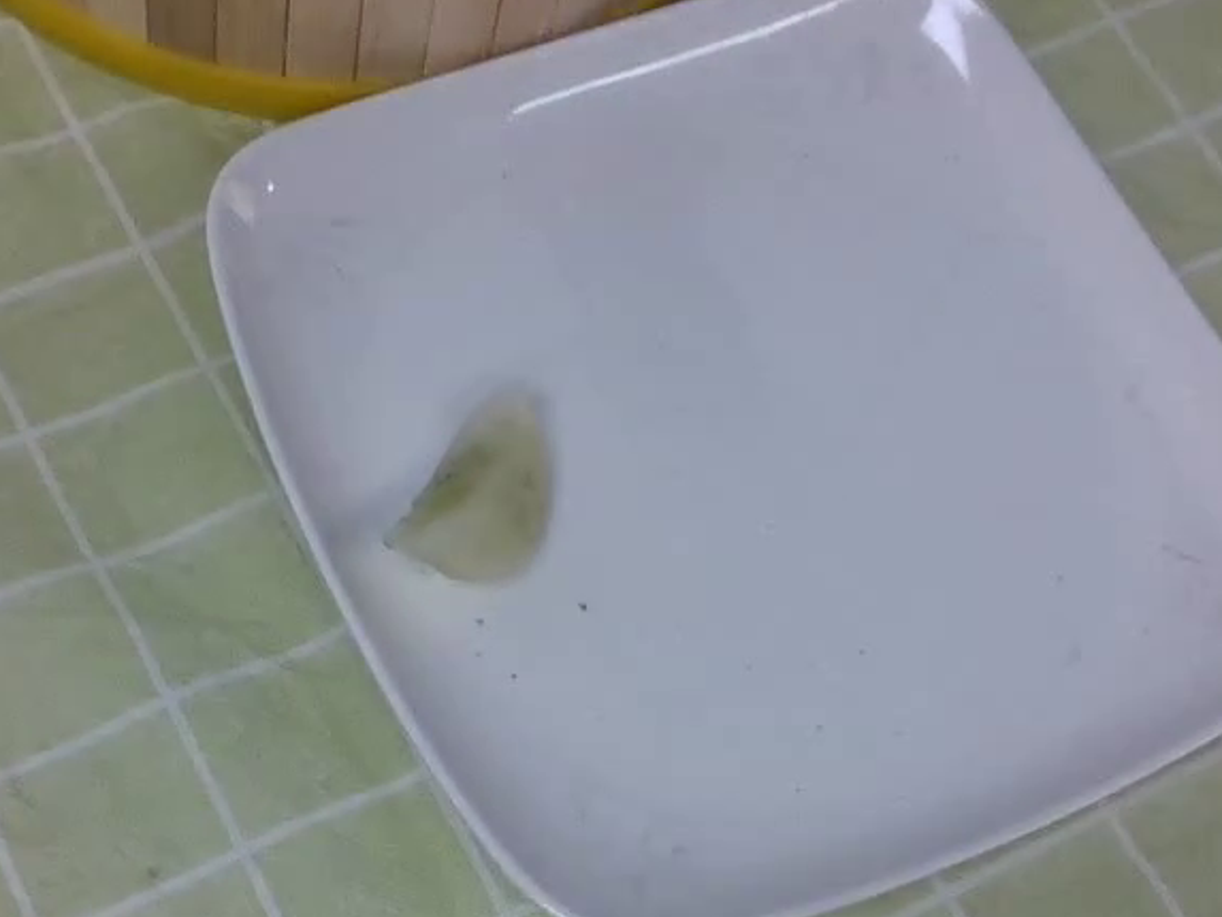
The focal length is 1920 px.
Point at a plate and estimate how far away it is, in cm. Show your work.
Location: (775, 480)
Opposite edges: (577, 34), (985, 850)
Span in pixels = sqrt((985 - 577)**2 + (850 - 34)**2) = 912 px
Real span ~ 23.8 cm
Depth = focal length * real span / span in pixels = 1920 * 23.8 / 912 = 50.1 cm
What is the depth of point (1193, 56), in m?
0.560
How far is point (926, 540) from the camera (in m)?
0.480
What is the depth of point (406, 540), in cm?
45.9
